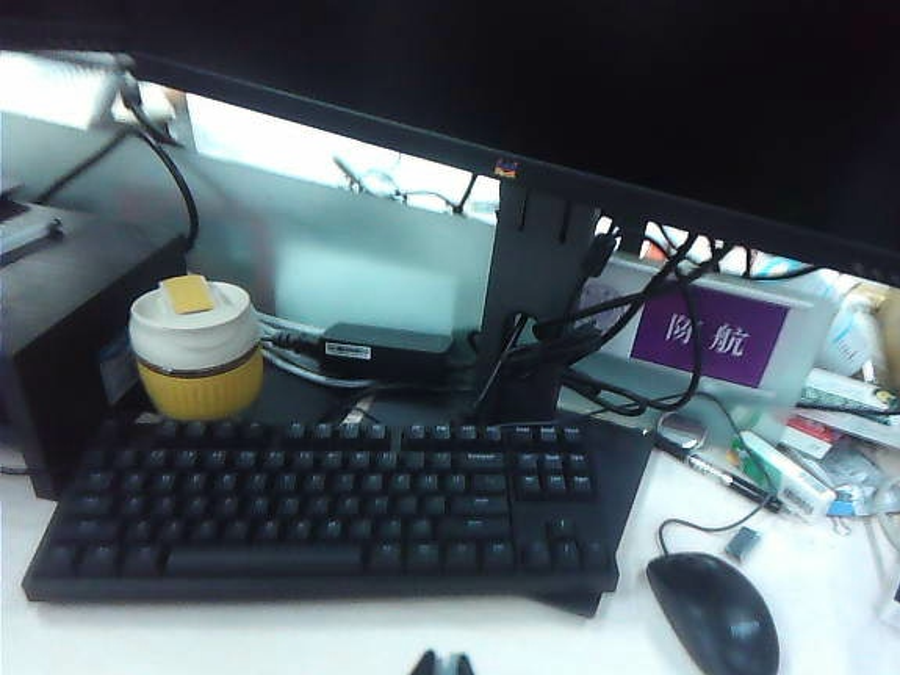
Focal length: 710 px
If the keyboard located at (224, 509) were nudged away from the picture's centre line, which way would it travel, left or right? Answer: left
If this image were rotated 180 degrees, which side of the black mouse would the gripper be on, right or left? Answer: right
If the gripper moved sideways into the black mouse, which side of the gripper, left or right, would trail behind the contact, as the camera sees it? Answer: left
